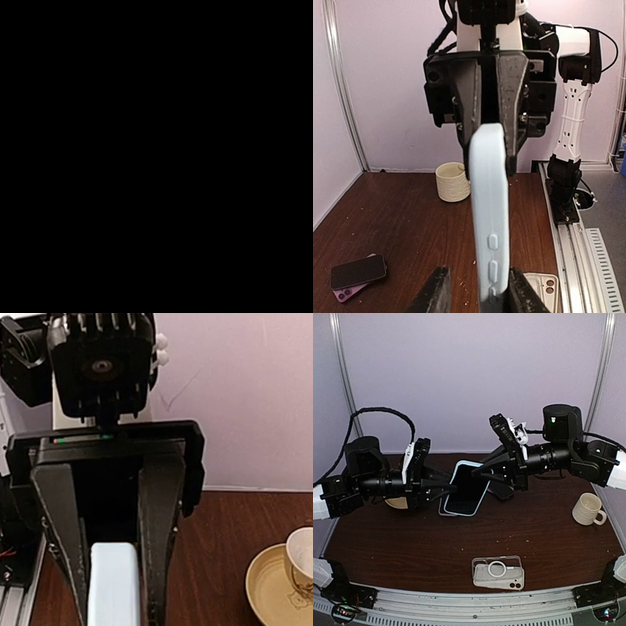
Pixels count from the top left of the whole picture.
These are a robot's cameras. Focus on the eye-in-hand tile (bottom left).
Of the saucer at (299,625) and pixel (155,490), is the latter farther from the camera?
no

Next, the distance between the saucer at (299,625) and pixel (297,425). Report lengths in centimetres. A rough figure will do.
approximately 41 centimetres

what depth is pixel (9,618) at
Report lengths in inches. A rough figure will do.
approximately 19 inches

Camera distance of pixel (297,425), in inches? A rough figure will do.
approximately 30 inches

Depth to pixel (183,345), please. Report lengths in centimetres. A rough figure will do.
approximately 65 centimetres

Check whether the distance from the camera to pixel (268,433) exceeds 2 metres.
no

